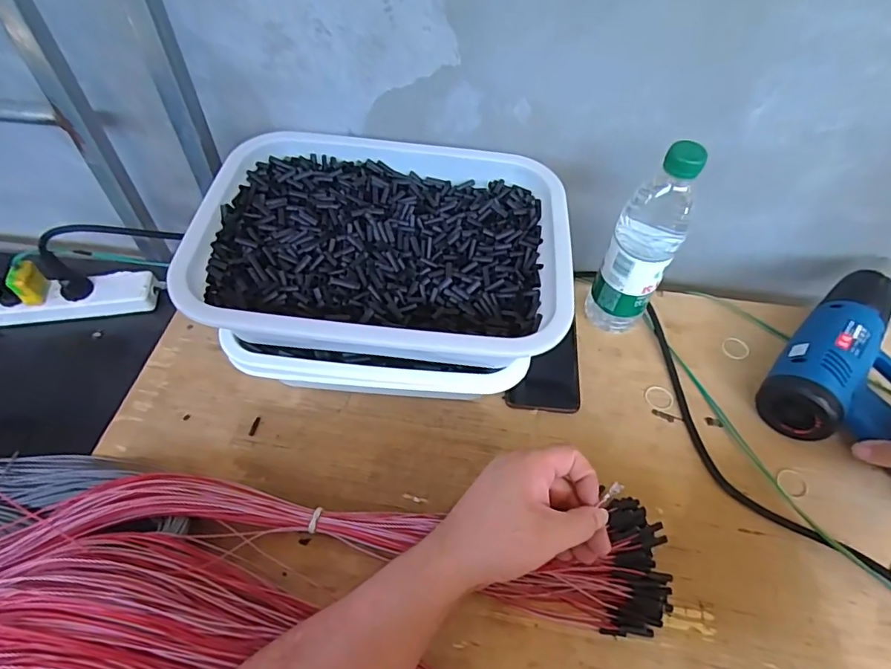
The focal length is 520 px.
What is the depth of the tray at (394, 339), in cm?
49.9
